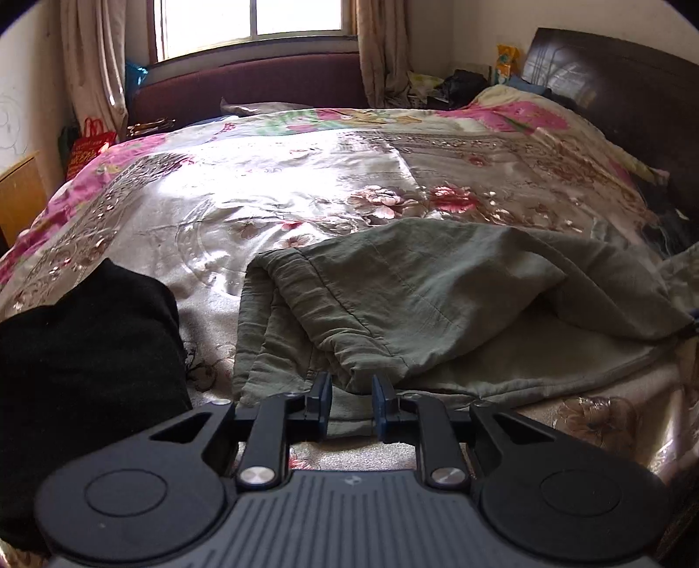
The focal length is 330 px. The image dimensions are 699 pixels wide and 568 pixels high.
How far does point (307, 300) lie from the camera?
26.2 centimetres

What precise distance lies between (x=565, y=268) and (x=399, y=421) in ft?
0.860

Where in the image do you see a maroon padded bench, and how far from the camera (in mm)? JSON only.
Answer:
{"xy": [248, 83], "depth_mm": 1690}

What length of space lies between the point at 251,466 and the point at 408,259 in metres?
0.261

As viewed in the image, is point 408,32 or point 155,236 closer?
point 155,236

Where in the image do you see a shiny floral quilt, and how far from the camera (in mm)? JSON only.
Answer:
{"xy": [271, 192], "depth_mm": 495}

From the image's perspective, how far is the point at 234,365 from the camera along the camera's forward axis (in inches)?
9.17

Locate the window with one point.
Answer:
[253,22]

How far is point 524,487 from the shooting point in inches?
2.02

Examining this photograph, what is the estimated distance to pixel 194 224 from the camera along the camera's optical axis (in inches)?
15.27

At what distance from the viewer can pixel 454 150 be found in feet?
2.400

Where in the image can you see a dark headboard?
(620, 88)

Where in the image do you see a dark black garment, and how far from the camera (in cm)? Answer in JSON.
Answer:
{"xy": [88, 331], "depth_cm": 20.2}

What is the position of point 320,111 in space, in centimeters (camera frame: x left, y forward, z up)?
(11.9, 106.4, 71.7)

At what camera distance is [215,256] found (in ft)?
1.132

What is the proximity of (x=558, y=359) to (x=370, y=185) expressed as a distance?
403mm

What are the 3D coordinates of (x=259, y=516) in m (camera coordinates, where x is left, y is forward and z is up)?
(0.017, 0.048, -0.038)

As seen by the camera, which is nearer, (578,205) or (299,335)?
(299,335)

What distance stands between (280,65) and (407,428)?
2.304 m

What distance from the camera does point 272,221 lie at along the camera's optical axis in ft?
1.286

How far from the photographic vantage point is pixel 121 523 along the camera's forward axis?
0.037 meters

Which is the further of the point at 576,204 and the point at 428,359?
the point at 576,204

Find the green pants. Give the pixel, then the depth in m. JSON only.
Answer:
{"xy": [437, 297], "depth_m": 0.256}
